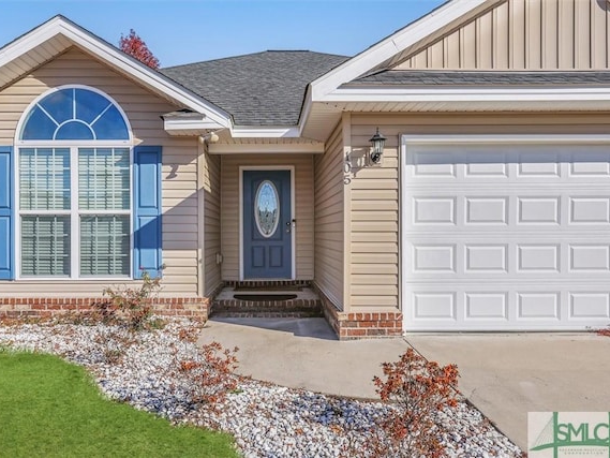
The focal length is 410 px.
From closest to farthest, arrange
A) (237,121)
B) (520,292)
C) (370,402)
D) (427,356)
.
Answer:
(370,402), (427,356), (520,292), (237,121)

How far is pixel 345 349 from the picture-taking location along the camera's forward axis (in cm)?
465

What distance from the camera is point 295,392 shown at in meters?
3.44

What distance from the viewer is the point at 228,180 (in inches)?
315

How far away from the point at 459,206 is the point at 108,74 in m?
5.08

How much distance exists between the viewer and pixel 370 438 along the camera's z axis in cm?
265

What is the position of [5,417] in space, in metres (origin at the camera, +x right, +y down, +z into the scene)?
(-2.17, 1.37, 2.94)

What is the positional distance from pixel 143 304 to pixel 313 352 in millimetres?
2475

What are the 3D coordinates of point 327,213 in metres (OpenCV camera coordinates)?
(0.35, -0.23, 6.46)

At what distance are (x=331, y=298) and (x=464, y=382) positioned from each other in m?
2.46

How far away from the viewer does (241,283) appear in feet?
26.2

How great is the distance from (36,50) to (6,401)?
458 cm

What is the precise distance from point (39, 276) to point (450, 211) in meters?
5.69

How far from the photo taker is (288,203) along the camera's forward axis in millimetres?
8112

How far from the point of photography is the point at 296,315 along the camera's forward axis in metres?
6.28

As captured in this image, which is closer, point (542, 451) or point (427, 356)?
point (542, 451)

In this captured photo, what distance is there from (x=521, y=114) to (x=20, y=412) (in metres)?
5.82

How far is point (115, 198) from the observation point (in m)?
5.81

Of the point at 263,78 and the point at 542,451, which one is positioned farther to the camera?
the point at 263,78

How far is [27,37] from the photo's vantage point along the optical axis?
17.6ft

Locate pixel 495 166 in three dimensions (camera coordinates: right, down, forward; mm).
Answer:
(2352, -767, 5162)

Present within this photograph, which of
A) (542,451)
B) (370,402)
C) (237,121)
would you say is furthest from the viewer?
(237,121)
